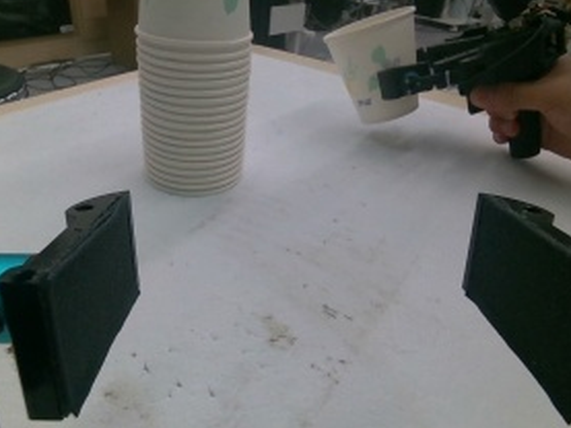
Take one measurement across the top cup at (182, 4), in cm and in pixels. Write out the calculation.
True size ≈ 6.1 cm
Opposite edges: (141, 4), (248, 4)
Size in pixels = 248 − 141 = 107 px
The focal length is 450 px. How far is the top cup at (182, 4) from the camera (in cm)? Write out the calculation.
Distance = focal length × true size ÷ size in pixels = 450 × 6.1 ÷ 107 = 25.7 cm
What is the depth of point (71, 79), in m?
2.343
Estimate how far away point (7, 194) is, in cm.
29.1
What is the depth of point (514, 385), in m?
0.197
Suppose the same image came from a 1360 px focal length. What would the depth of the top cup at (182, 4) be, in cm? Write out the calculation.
Distance = focal length × true size ÷ size in pixels = 1360 × 6.1 ÷ 107 = 77.5 cm
